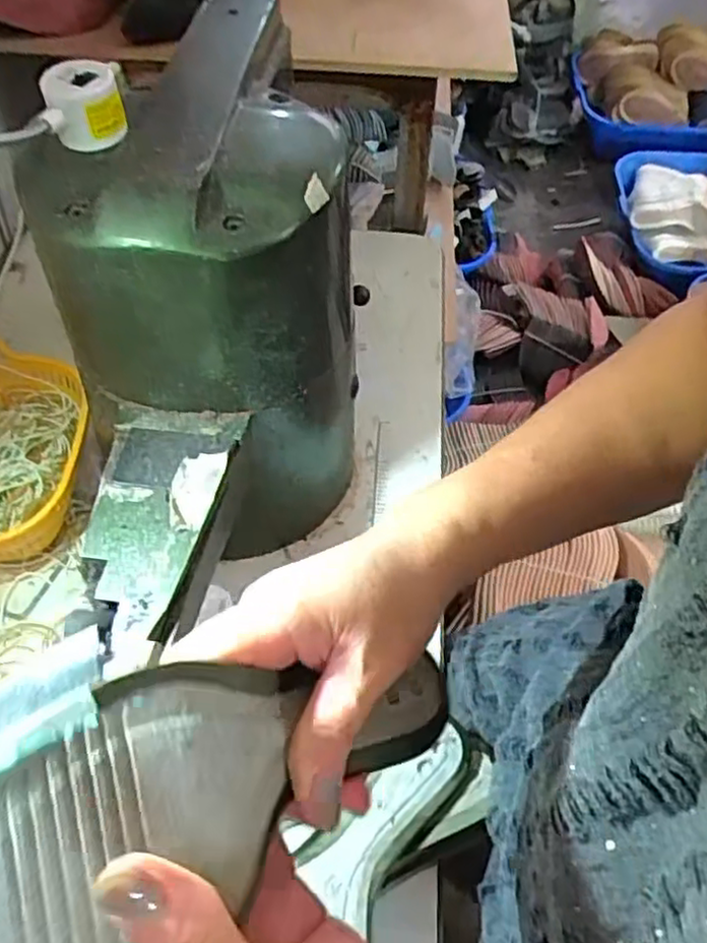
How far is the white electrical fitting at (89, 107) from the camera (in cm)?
39.8
